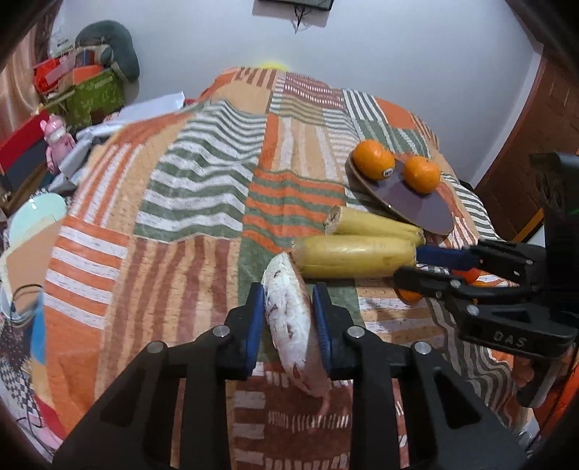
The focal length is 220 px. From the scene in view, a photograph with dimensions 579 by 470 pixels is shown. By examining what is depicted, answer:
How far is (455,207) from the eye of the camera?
1.104 ft

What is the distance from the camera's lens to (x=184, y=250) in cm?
18.0

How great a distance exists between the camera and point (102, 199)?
0.173 metres

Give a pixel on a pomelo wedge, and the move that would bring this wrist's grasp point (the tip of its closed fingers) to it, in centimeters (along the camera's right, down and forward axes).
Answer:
[292, 325], offset (0.1, 0.9, -3.1)

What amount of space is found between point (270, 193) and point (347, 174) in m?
0.120

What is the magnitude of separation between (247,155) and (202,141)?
61mm

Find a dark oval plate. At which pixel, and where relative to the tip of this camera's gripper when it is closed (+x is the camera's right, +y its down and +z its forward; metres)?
(419, 206), offset (0.198, -0.076, 0.168)

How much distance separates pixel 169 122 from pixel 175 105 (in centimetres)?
45.8

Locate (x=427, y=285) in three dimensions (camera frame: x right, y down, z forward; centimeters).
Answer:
(8.8, 3.3, 12.0)

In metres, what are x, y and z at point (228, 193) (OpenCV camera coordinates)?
(-0.060, -0.038, 0.208)

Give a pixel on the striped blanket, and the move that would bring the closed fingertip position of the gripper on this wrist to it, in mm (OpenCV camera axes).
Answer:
[202, 188], offset (-91, -81, 85)

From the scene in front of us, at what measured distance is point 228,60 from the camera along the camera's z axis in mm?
971

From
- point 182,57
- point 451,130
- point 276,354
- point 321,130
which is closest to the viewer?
point 276,354

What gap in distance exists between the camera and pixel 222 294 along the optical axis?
0.502 ft

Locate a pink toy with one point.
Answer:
(56, 139)

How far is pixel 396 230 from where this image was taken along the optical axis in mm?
208

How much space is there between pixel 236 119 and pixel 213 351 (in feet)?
1.178

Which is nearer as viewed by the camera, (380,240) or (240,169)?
(380,240)

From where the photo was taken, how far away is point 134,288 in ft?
0.514

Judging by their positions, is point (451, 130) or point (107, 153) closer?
point (107, 153)

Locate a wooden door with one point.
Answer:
(542, 119)

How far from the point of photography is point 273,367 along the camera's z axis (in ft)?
0.419
